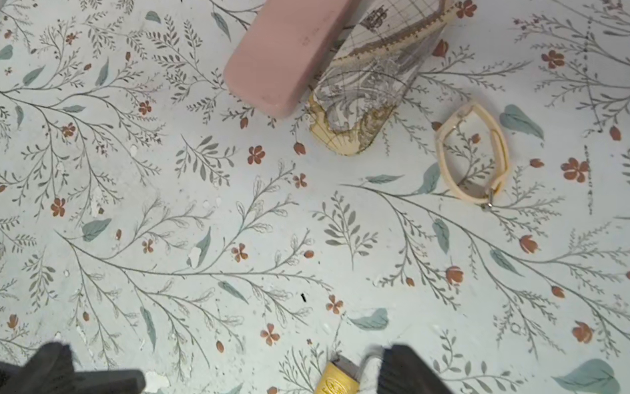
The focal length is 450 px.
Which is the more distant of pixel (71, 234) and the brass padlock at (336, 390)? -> pixel (71, 234)
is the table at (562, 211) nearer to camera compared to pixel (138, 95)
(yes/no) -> yes
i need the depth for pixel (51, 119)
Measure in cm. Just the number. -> 43.5
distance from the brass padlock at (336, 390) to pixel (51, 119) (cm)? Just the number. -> 36.5
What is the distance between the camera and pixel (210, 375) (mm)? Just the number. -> 370
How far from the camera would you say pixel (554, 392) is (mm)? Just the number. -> 343
